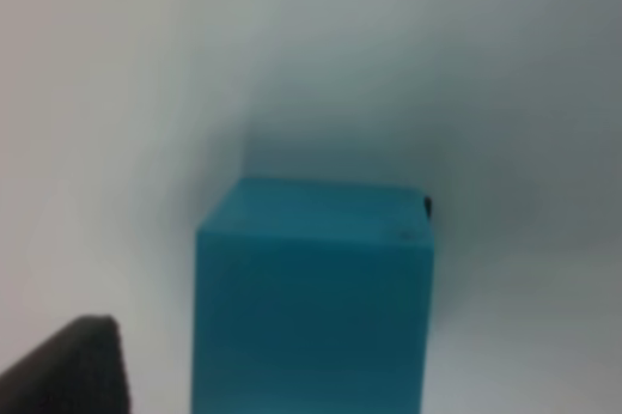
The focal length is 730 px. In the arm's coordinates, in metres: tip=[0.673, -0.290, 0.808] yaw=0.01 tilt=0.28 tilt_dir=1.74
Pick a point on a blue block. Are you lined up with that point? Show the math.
Blue block: pixel (313, 272)
Where the gripper would land: (374, 328)
Gap right in the image ≈ -0.011 m
Gap up in the image ≈ 0.010 m
Image right, in the arm's axes = (cos(yaw), sin(yaw)) = (cos(0.01), sin(0.01)) = (1.000, 0.010)
Image up, in the arm's axes = (-sin(yaw), cos(yaw)) = (-0.010, 1.000)
Move = gap right × image right + gap up × image up = -0.011 × (1.000, 0.010) + 0.010 × (-0.010, 1.000) = (-0.011, 0.010) m
New position = tip + move = (0.673, -0.290) + (-0.011, 0.010) = (0.662, -0.280) m
Distance to move = √((-0.011)² + 0.010²) = 0.015 m
Lined up (within 0.02 m)? 0.015 < 0.02, so yes
